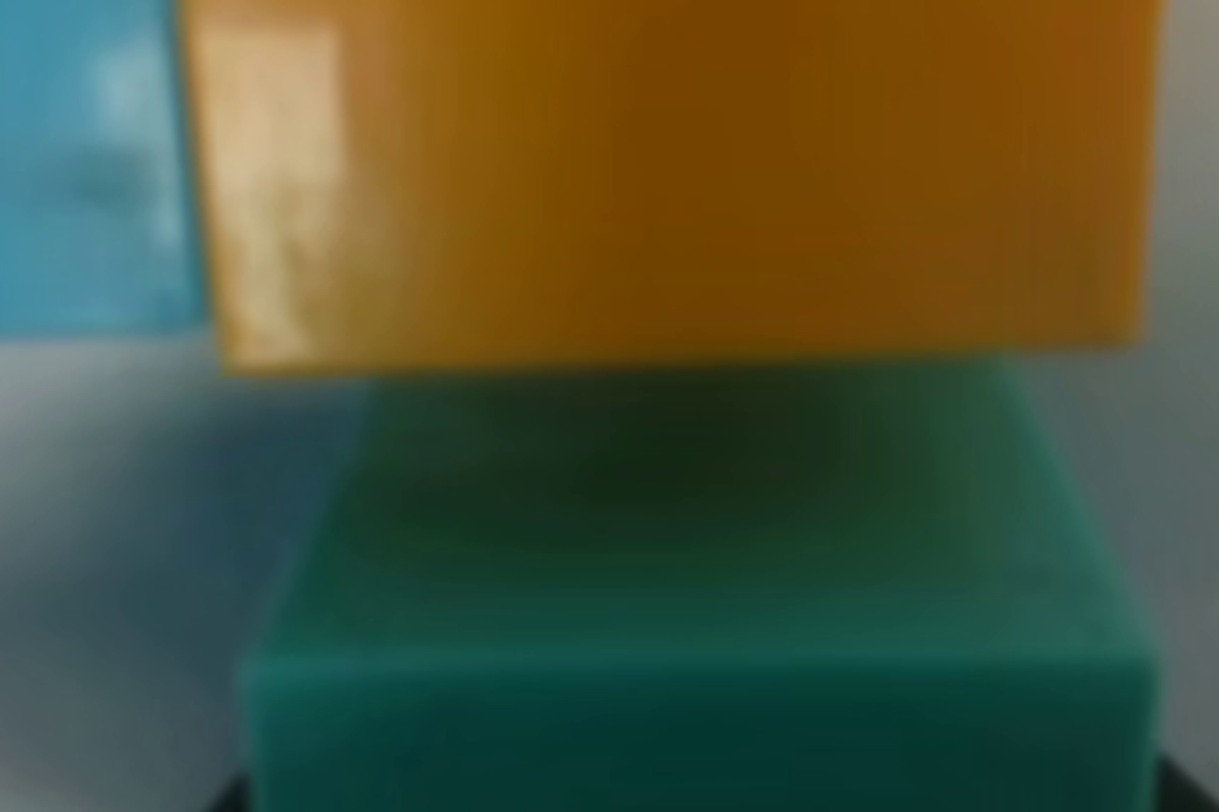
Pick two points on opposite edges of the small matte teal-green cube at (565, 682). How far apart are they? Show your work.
Actual size: about 3.9 cm
Edge pixels: (248, 682), (1155, 682)
Size in pixels = 1155 - 248 = 907 px
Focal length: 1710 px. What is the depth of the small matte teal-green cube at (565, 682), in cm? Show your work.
Distance = focal length * actual size / size in pixels = 1710 * 3.9 / 907 = 7.4 cm
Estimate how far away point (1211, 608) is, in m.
0.11
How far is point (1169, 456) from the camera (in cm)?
11.0
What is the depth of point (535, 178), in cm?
7.0
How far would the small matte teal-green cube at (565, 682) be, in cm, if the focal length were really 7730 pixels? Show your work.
Distance = focal length * actual size / size in pixels = 7730 * 3.9 / 907 = 33.2 cm
